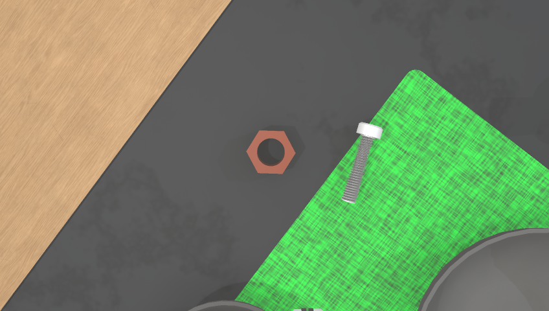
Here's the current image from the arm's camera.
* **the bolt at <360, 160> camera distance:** 350 mm.
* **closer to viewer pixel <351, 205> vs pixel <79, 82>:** Pixel <351, 205>.
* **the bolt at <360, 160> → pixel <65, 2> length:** 1033 mm.
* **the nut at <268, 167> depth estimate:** 348 mm.
